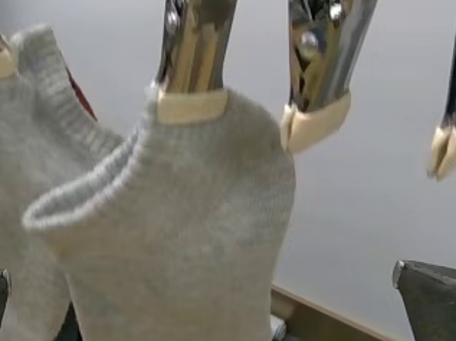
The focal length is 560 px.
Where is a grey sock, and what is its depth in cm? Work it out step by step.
Pixel: (166, 239)
Opposite edges: (76, 310), (289, 212)
Apparent size = sqrt((289 - 76)**2 + (310 - 212)**2) = 234 px
Actual size ~ 8.3 cm
Depth = focal length * actual size / apparent size = 560 * 8.3 / 234 = 19.9 cm
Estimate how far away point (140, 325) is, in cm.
20.9
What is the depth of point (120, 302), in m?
0.20
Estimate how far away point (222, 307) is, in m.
0.20
